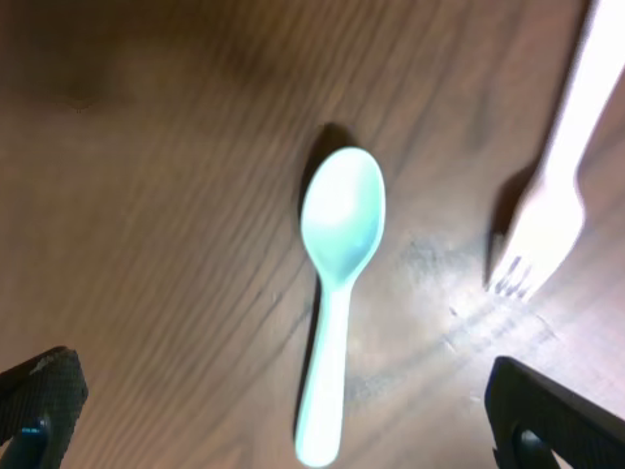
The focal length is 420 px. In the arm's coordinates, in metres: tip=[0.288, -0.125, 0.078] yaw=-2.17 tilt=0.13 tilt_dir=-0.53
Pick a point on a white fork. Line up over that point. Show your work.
White fork: at (547, 223)
Where the gripper would land: (281, 251)
Gap right in the picture ≈ 0.105 m
Gap up in the picture ≈ 0.017 m
Picture right, in the arm's axes = (cos(yaw), sin(yaw)) = (cos(-2.17), sin(-2.17)) = (-0.564, -0.826)
Picture up, in the arm's axes = (-sin(yaw), cos(yaw)) = (0.826, -0.564)
Move = gap right * picture right + gap up * picture up = 0.105 * (-0.564, -0.826) + 0.017 * (0.826, -0.564) = (-0.045, -0.096) m
Target = tip + move = (0.288, -0.125) + (-0.045, -0.096) = (0.243, -0.221) m
Distance to move = sqrt((-0.045)^2 + (-0.096)^2) = 0.106 m
Lined up before moving (within 0.02 m)? 0.106 >= 0.02, so no
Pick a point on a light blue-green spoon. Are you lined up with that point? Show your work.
Light blue-green spoon: at (341, 219)
Where the gripper would land: (281, 251)
Gap right in the picture ≈ 0.024 m
Gap up in the picture ≈ 0.016 m
Picture right, in the arm's axes = (cos(yaw), sin(yaw)) = (cos(-2.17), sin(-2.17)) = (-0.564, -0.826)
Picture up, in the arm's axes = (-sin(yaw), cos(yaw)) = (0.826, -0.564)
Move = gap right * picture right + gap up * picture up = 0.024 * (-0.564, -0.826) + 0.016 * (0.826, -0.564) = (0.000, -0.029) m
Target = tip + move = (0.288, -0.125) + (0.000, -0.029) = (0.288, -0.154) m
Distance to move = sqrt(0.000^2 + (-0.029)^2) = 0.029 m
Lined up (within 0.02 m)? 0.029 >= 0.02, so no
